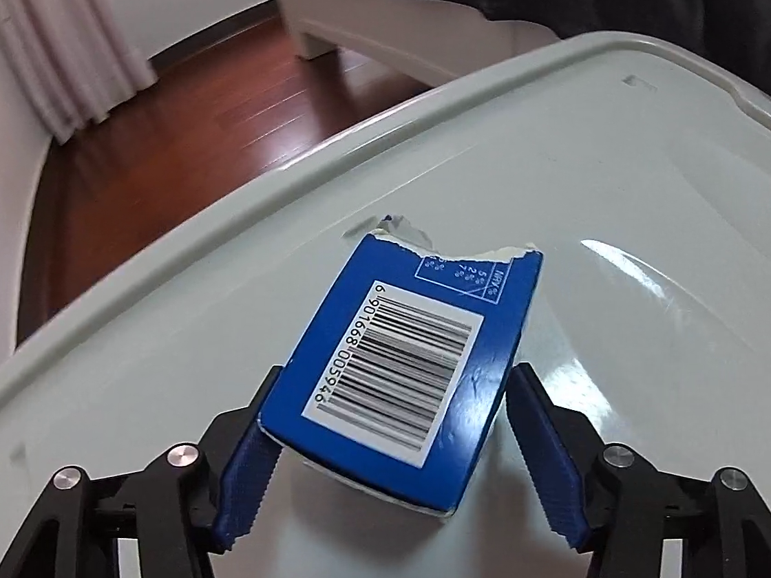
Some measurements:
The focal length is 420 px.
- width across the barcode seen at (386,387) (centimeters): 2.7
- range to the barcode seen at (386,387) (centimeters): 8.7
